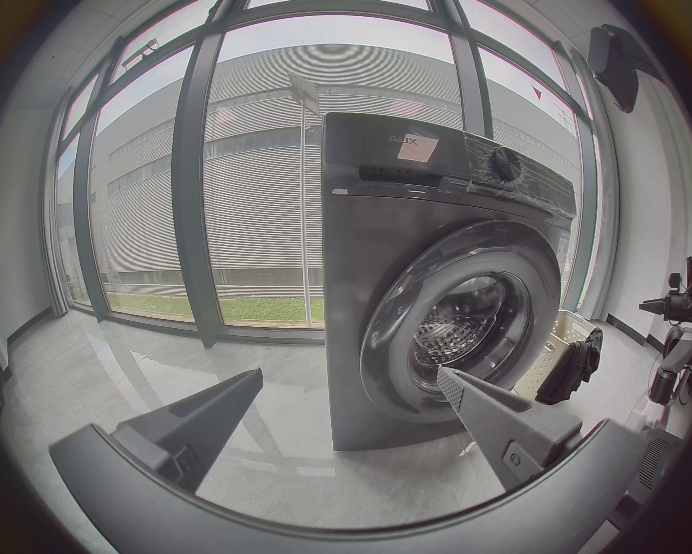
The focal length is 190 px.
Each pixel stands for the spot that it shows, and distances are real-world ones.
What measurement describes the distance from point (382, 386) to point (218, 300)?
1059 mm

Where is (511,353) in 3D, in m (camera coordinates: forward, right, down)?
(0.333, 0.395, 0.182)

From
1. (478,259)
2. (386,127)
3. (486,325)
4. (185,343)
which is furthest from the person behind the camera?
(185,343)

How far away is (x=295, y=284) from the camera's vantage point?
967mm

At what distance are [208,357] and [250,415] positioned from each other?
1.568 ft

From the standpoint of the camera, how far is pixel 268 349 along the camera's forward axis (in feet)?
3.112

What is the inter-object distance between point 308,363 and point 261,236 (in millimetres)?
671

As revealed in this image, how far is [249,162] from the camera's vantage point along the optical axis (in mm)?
760

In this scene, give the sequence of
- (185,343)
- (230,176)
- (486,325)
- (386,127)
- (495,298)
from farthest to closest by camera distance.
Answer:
(185,343) > (230,176) > (486,325) > (495,298) > (386,127)

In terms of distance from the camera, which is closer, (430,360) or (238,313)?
(430,360)

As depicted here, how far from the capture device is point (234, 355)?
2.864 ft

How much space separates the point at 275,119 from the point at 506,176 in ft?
3.149

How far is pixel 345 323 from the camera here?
0.970ft

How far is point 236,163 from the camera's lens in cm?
75.6

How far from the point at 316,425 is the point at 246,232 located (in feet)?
2.980

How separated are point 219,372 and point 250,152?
1.078m

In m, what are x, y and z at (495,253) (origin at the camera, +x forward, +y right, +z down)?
(0.241, 0.232, -0.036)

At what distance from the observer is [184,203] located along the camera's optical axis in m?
0.678

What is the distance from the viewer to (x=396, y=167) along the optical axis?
0.710 ft

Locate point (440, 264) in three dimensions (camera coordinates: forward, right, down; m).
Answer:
(0.239, 0.130, -0.016)

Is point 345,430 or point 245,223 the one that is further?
point 245,223

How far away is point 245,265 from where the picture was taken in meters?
0.921

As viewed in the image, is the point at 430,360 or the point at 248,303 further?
the point at 248,303
